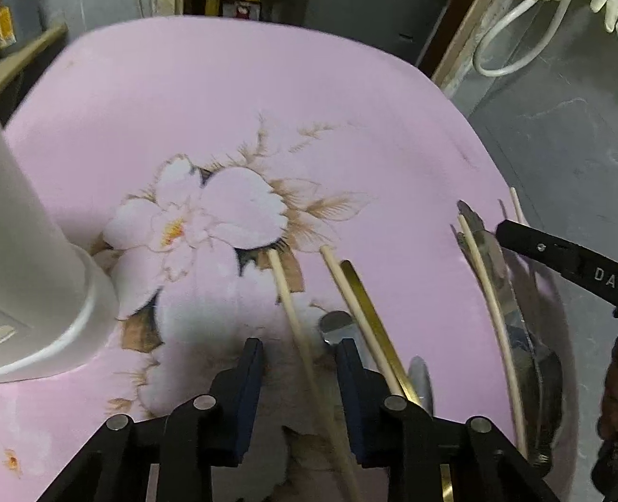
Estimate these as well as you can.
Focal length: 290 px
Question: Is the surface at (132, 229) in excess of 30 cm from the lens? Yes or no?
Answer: No

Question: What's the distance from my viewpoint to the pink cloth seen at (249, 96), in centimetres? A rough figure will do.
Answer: Around 19 cm.

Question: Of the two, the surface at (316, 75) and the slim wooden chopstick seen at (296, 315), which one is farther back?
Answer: The more distant is the surface at (316, 75).

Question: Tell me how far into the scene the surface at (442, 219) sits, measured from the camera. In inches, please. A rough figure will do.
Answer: That's 7 in.

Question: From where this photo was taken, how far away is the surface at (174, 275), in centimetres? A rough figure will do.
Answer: The surface at (174, 275) sits about 12 cm away.

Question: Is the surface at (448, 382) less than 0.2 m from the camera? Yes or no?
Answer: Yes

